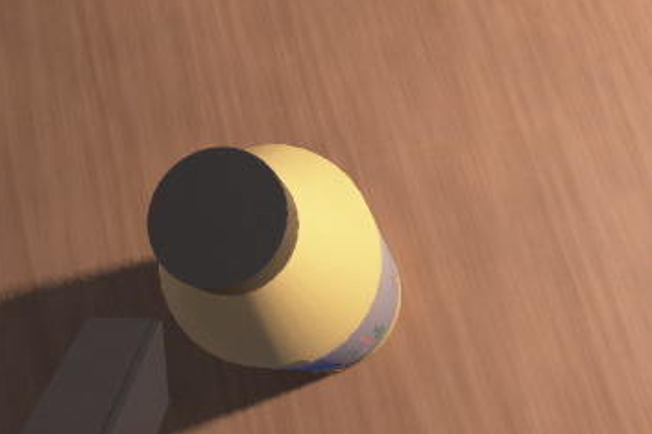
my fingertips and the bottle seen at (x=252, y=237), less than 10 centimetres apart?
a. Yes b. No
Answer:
a
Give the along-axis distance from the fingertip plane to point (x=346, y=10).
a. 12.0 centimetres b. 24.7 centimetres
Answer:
b
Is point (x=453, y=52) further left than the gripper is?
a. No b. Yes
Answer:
a
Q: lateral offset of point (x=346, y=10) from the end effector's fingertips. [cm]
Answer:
left: 1.9 centimetres
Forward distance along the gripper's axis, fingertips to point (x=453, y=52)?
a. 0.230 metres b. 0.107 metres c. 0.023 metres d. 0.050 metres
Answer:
a
